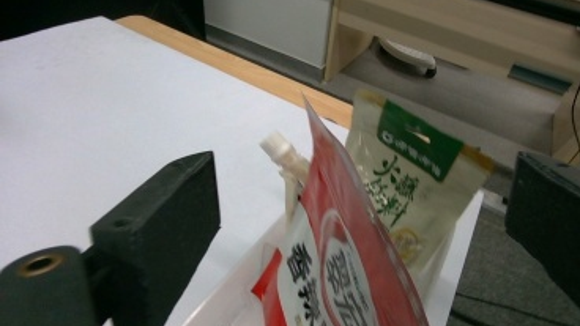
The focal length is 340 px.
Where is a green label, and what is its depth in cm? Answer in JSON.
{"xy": [431, 148], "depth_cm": 28.1}
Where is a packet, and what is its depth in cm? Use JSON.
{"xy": [423, 172], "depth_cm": 29.9}
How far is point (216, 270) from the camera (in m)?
0.33
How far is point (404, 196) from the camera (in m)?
0.32
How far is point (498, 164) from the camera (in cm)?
146.9
